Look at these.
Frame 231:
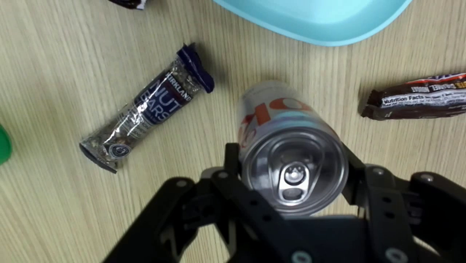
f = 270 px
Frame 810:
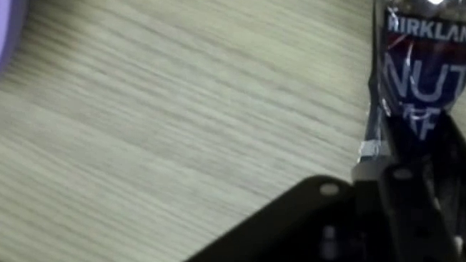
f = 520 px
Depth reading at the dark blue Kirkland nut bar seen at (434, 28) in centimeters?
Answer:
13.5
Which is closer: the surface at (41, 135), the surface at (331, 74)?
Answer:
surface at (331, 74)
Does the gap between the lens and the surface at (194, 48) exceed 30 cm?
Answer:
No.
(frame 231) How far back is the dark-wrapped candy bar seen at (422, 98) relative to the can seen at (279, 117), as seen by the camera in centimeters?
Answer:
8.7
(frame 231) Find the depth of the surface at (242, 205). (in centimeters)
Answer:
9.5
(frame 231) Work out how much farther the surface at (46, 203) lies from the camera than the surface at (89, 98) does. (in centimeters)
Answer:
4.9
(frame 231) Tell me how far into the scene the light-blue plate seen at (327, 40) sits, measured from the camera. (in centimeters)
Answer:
21.2
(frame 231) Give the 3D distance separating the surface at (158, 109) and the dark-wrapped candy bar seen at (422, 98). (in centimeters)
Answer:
23.1
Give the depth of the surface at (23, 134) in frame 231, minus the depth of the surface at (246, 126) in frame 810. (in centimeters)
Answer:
7.0
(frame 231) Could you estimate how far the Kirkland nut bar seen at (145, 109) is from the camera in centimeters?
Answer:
24.1
